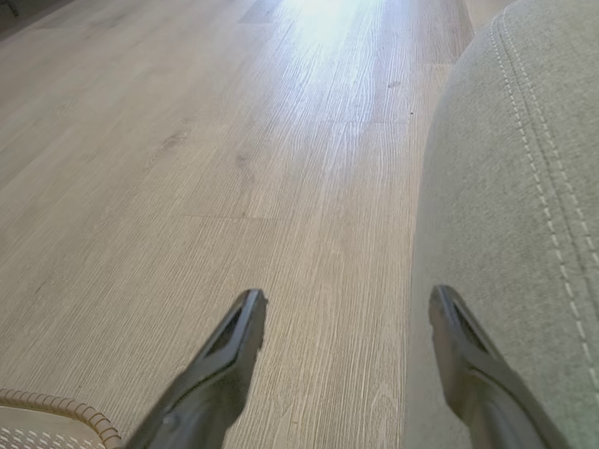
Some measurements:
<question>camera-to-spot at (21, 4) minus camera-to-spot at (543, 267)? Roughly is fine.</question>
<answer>170cm</answer>
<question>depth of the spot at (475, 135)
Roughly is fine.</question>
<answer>20cm</answer>
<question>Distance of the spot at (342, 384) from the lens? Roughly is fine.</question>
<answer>44cm</answer>
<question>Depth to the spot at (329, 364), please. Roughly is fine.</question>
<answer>46cm</answer>
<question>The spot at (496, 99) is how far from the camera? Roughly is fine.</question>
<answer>20cm</answer>
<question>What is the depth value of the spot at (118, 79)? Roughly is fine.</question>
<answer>112cm</answer>
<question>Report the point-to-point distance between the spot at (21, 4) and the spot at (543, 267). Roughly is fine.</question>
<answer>230cm</answer>
